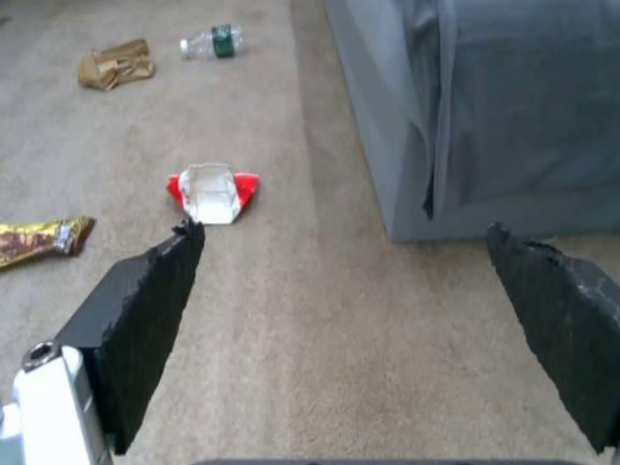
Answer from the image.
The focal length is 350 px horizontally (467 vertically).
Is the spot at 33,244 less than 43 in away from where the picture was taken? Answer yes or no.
Yes.

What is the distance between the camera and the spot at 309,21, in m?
Roughly 1.183 m.

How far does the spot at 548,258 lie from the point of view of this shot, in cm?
Roughly 9.4 cm.

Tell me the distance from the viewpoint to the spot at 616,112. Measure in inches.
Roughly 15.5 in.

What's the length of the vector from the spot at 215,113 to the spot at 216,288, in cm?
Roughly 41.8 cm.

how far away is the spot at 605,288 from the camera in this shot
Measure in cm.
Roughly 8.2 cm.

